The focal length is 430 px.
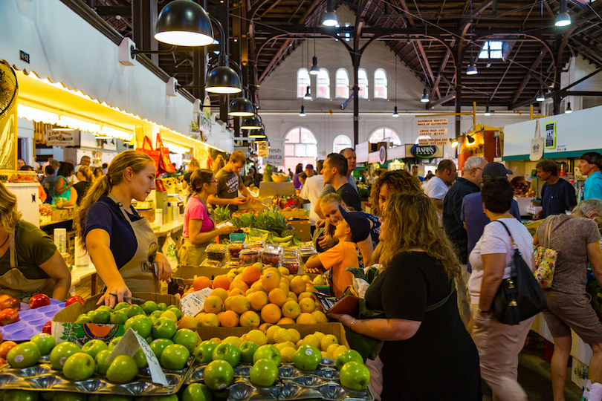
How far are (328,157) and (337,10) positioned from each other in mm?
21278

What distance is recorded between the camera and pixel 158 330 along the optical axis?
59.7 inches

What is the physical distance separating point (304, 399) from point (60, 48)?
3393mm

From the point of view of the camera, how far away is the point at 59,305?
197cm

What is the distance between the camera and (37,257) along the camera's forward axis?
2217mm

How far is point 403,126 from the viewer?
2445 cm

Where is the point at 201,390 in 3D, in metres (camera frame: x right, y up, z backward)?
(-0.30, -0.58, -1.30)

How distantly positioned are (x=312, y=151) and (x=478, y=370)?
22.8 m

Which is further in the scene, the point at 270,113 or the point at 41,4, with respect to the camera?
the point at 270,113

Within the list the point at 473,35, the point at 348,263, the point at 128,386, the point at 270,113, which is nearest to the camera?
the point at 128,386

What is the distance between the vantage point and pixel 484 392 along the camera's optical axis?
10.5 ft

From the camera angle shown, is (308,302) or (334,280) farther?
(334,280)

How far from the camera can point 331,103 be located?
24297 mm

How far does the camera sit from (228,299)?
2004 millimetres

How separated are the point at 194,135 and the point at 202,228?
17.2 ft

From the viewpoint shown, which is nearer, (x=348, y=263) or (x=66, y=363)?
(x=66, y=363)

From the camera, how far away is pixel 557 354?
293 cm

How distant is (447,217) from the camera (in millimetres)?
4145

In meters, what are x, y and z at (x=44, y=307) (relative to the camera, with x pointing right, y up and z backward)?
(-1.16, -0.48, -1.92)

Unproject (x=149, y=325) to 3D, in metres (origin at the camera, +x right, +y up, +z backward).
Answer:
(-0.54, -0.45, -1.53)

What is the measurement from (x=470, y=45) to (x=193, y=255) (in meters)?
18.6

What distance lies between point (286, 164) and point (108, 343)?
23.0 meters

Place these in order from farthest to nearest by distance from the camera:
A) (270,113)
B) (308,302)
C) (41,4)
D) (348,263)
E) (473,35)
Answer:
(270,113) → (473,35) → (41,4) → (348,263) → (308,302)
